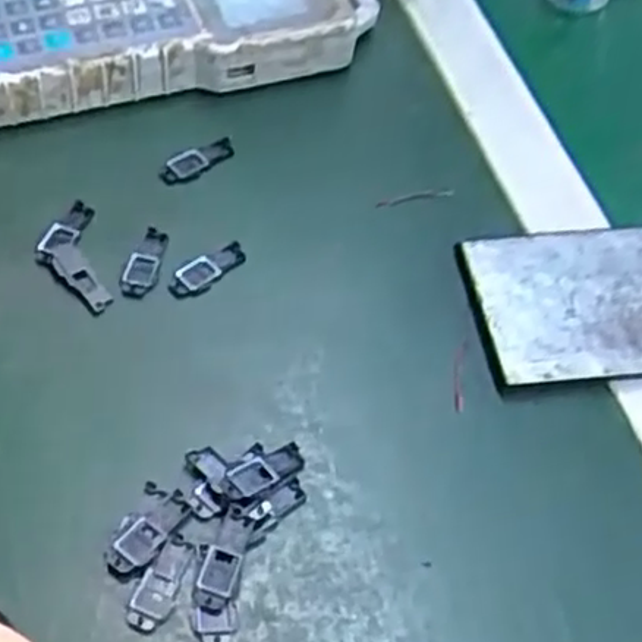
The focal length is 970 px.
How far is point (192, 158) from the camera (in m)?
0.48
